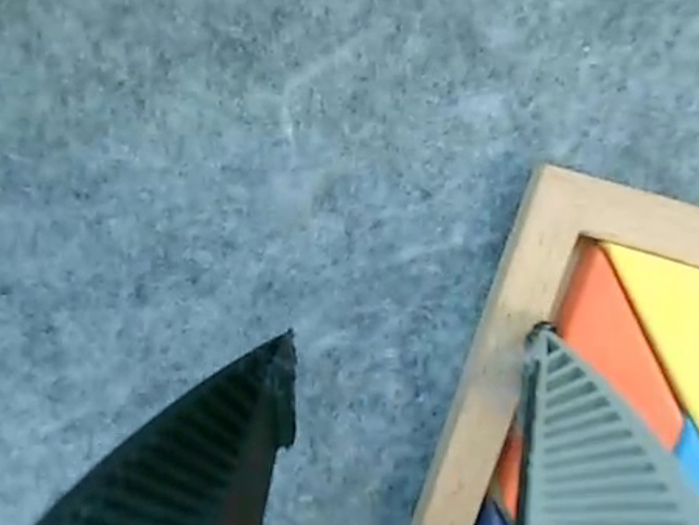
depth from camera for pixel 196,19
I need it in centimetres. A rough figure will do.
Approx. 12 centimetres.

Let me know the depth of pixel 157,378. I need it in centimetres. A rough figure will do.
Approx. 14 centimetres.

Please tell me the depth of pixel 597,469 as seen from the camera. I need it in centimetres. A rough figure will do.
Approx. 9 centimetres.

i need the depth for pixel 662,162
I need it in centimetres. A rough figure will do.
Approx. 13 centimetres.

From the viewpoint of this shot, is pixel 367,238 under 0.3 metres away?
Yes.

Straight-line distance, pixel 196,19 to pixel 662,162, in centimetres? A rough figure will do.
Approx. 9 centimetres.

